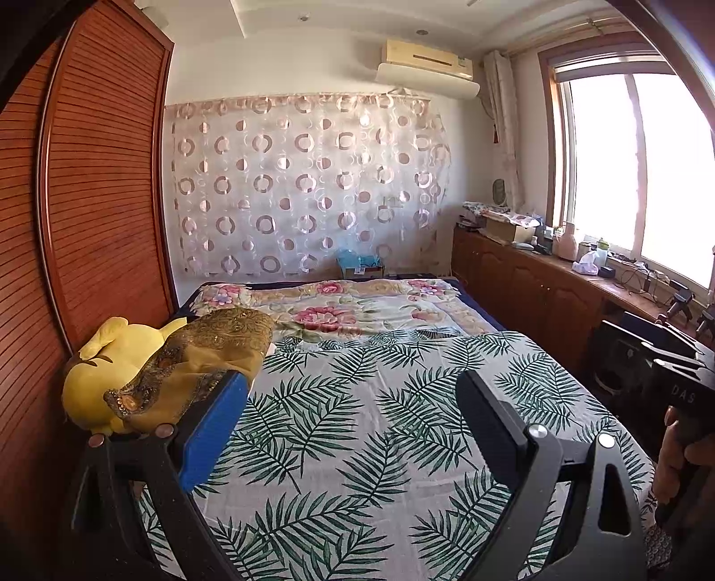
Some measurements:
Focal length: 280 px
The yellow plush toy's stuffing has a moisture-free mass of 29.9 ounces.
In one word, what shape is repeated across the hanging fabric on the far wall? Circles
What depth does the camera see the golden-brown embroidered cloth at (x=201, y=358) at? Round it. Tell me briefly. 0.36 meters from the camera.
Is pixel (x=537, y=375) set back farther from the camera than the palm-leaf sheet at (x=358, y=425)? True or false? true
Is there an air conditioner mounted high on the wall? Yes, near the ceiling.
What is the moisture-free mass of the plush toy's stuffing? The stuffing has a moisture-free mass of 29.9 ounces.
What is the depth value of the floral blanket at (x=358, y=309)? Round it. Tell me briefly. Roughly 1.29 meters.
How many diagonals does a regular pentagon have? A regular pentagon has five diagonals.
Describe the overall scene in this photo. A bedroom with a large bed is seen through a wide-angle lens, with slatted reddish wooden doors on the left and a bright window above low wooden cabinets on the right. Black gripper jaws reach in from the bottom, and a hand holds a black device at the right edge.
